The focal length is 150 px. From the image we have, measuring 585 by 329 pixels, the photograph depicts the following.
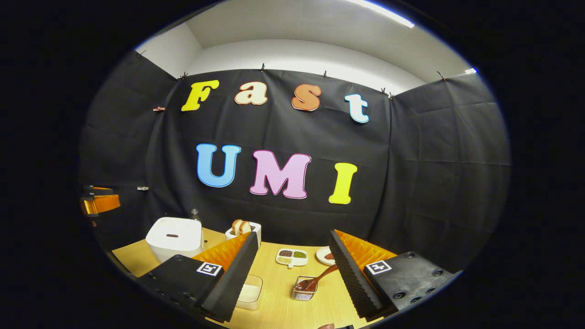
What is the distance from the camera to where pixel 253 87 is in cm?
90.2

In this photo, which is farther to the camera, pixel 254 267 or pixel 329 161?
pixel 329 161

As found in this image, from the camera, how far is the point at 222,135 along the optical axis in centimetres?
87.8

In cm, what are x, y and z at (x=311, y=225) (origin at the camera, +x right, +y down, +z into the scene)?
(11.9, 42.3, 88.0)

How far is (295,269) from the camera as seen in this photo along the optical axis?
51.3 cm

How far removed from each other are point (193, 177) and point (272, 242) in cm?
74.6

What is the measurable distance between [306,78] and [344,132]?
0.570 m

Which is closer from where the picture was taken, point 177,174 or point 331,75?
point 177,174

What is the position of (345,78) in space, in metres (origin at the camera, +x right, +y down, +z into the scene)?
(0.485, -0.934, 1.050)

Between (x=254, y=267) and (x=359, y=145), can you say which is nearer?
(x=254, y=267)

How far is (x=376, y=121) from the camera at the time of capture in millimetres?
938

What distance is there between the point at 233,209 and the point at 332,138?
83.6 centimetres

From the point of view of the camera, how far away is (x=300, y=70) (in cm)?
106.6

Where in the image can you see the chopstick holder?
(305,290)

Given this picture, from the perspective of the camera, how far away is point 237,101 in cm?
88.7

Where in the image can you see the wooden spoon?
(319,278)

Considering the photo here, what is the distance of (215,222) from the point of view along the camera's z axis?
868mm

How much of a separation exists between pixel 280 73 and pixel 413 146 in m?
1.143

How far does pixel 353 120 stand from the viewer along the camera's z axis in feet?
3.052
